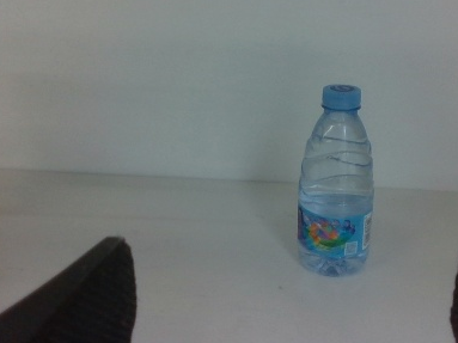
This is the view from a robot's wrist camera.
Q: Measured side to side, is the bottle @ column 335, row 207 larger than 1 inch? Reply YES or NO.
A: YES
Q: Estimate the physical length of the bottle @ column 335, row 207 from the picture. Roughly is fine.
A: 7 inches
